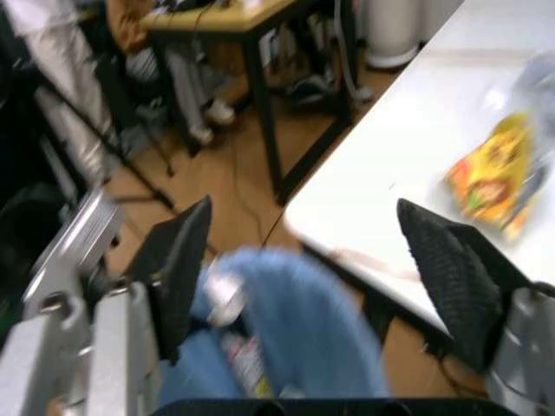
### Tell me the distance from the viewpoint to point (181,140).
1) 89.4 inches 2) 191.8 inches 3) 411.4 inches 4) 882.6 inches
1

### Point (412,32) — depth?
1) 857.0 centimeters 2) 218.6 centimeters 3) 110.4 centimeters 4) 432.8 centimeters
2

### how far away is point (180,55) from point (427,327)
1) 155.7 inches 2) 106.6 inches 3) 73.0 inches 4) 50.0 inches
3

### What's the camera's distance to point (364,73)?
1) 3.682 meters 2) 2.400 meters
2

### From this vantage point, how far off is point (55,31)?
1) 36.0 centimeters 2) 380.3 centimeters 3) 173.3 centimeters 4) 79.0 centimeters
3

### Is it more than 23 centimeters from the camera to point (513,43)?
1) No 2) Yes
2

